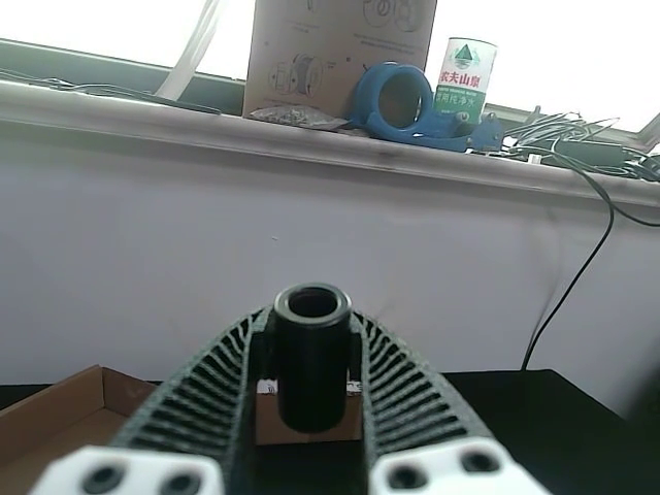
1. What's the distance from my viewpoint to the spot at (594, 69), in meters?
0.783 m
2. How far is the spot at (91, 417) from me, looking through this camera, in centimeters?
41.5 cm
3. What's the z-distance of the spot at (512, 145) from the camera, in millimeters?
555 mm
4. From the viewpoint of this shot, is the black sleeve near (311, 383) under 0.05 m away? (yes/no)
no
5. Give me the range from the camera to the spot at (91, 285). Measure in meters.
0.452 m
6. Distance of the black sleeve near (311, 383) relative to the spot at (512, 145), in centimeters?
50.8 cm
